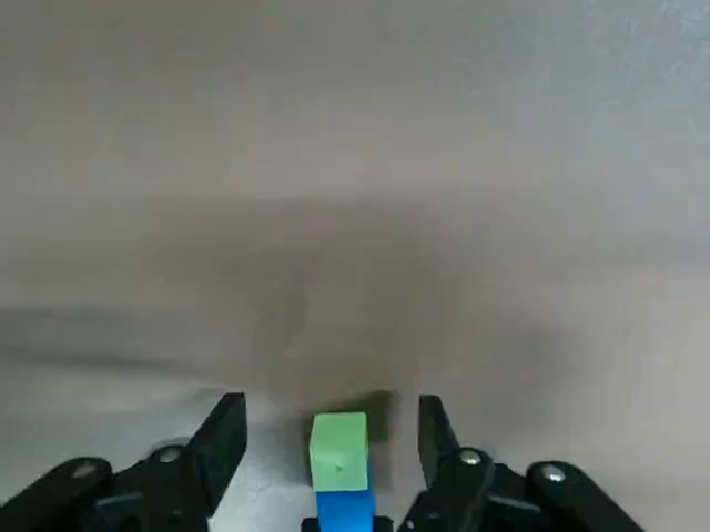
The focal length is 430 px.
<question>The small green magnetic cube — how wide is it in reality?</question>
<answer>About 0.019 m</answer>
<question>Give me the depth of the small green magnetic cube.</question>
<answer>About 0.148 m</answer>
